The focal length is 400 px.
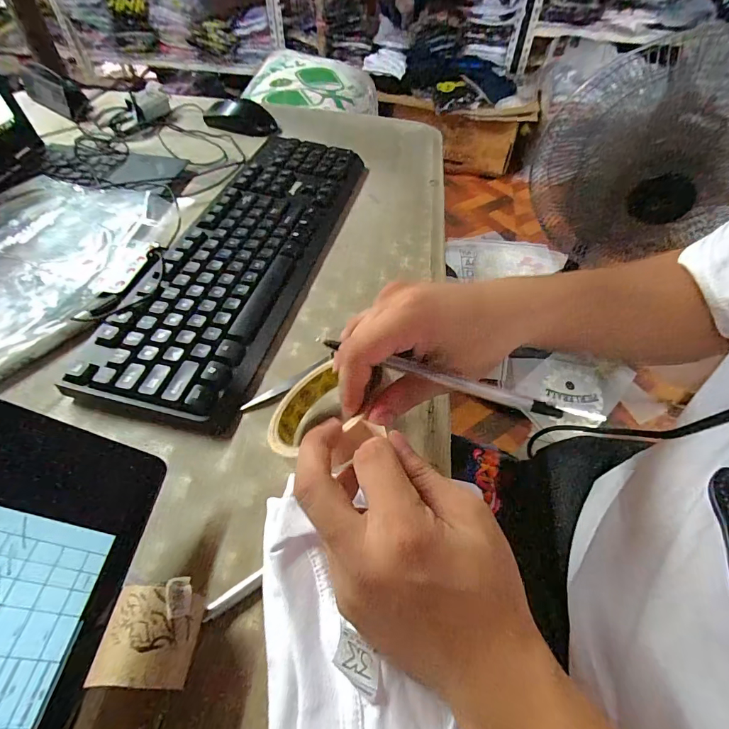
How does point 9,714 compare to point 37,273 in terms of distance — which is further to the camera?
point 37,273

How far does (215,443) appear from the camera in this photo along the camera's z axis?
30.2 cm

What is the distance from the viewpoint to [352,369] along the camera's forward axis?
0.22m

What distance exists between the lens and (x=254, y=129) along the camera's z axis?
2.046 ft

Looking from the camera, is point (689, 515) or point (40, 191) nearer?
point (689, 515)

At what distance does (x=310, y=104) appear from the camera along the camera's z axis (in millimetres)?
918

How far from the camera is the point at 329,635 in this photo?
0.683ft

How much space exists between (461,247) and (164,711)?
5.920 ft

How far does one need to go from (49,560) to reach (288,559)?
0.11 metres

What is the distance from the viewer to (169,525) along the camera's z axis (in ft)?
0.86

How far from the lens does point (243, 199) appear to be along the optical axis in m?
0.47

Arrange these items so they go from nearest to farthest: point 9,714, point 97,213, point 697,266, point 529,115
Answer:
point 9,714
point 697,266
point 97,213
point 529,115

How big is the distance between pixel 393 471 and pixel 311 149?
0.50 m

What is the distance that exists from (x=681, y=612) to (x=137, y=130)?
805 mm

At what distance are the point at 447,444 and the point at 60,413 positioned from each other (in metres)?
0.30

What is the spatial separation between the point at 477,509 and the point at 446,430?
0.12 meters

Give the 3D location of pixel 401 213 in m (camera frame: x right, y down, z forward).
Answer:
(0.046, -0.189, 0.504)

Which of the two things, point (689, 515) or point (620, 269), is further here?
point (620, 269)

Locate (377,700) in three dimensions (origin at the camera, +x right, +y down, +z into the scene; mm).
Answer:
(6, 156, 187)

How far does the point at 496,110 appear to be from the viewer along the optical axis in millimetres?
2030

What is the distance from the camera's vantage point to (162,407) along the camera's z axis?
0.30m

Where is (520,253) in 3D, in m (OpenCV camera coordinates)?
(0.705, -0.503, 1.823)

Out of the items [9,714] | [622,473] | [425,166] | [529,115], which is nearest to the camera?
[9,714]
